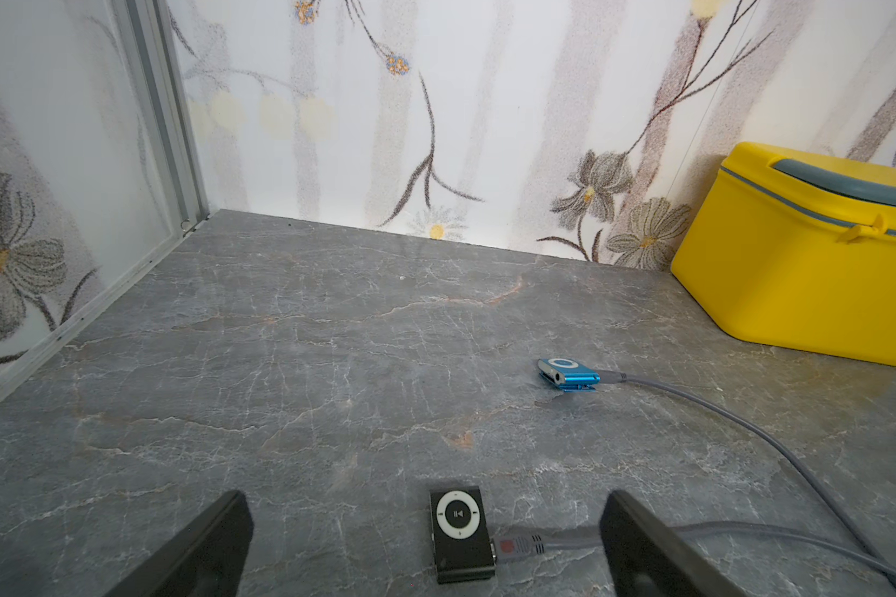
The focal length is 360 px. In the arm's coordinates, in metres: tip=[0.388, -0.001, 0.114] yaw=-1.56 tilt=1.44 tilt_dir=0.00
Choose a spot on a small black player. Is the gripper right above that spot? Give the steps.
Small black player: pixel (464, 557)
Going straight down, the gripper lands: below the picture
Offset right in the picture ~ 0.033 m
Offset up in the picture ~ 0.031 m
Picture right, in the arm's axes = (cos(yaw), sin(yaw)) = (cos(-1.56), sin(-1.56)) = (0.011, -1.000)
Picture up, in the arm's axes = (-sin(yaw), cos(yaw)) = (1.000, 0.011)
Move = offset right * picture right + offset up * picture up = 0.033 * (0.011, -1.000) + 0.031 * (1.000, 0.011) = (0.031, -0.033) m
Goal = tip + move = (0.388, -0.001) + (0.031, -0.033) = (0.419, -0.034) m
Distance to move = sqrt(0.031**2 + (-0.033)**2) = 0.045 m
Lined up (within 0.02 m)? 0.045 >= 0.02, so no
